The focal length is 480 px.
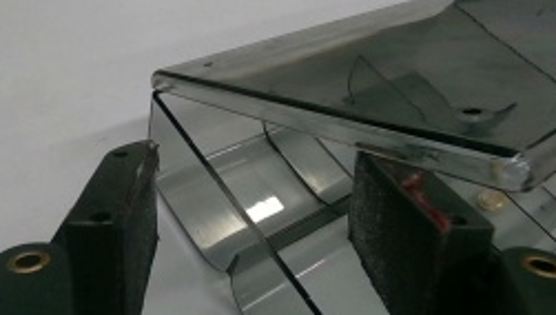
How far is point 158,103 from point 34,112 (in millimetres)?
75

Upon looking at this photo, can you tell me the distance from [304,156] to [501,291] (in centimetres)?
16.6

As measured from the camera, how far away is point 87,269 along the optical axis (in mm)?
67

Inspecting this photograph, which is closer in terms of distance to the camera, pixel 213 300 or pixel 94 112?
pixel 213 300

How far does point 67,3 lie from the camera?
252mm

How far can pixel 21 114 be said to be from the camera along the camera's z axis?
198mm

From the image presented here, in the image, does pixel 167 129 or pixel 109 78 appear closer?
pixel 167 129

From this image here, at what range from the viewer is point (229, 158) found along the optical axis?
0.708 ft

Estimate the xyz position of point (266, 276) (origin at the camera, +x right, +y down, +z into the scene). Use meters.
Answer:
(-0.004, 0.036, 0.148)

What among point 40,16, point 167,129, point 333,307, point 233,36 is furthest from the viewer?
point 233,36

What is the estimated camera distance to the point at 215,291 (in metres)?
0.18

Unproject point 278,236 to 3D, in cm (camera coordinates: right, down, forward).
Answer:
(-0.1, 3.0, 18.4)

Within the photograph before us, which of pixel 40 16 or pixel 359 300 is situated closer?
pixel 359 300

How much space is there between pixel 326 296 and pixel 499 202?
11.3 centimetres

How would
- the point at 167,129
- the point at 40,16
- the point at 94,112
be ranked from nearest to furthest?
the point at 167,129, the point at 94,112, the point at 40,16

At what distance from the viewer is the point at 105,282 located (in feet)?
0.22

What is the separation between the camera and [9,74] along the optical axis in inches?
8.25

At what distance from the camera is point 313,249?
0.20m

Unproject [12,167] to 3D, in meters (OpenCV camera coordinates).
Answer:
(-0.107, 0.004, 0.181)

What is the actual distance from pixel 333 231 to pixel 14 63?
167 mm

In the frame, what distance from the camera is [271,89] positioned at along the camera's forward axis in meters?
0.15

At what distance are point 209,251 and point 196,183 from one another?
0.114ft

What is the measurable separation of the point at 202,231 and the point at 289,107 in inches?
3.28
